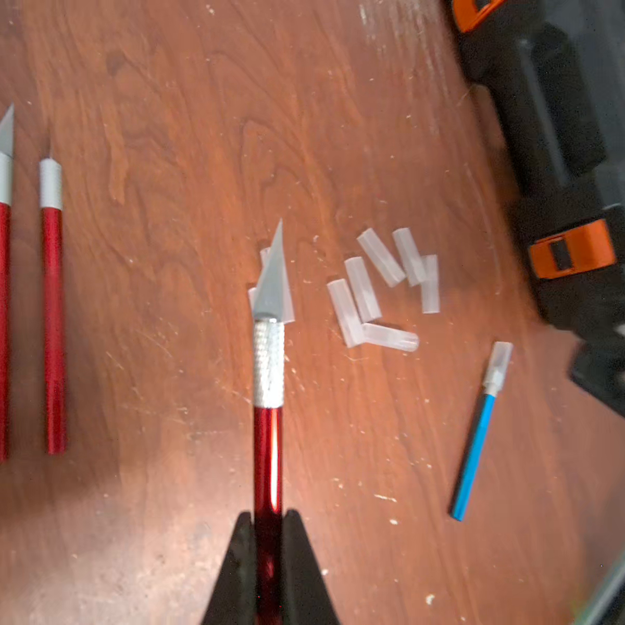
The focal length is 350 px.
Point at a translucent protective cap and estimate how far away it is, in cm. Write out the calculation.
Location: (502, 348)
Endpoints: (490, 394), (504, 342)
Apparent size = sqrt((504 - 490)**2 + (394 - 342)**2) = 54 px
Real size ~ 4.7 cm
Distance from the camera = focal length * real size / apparent size = 350 * 4.7 / 54 = 30.5 cm
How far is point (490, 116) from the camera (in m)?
0.366
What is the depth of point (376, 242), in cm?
25.2
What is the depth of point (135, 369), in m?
0.164
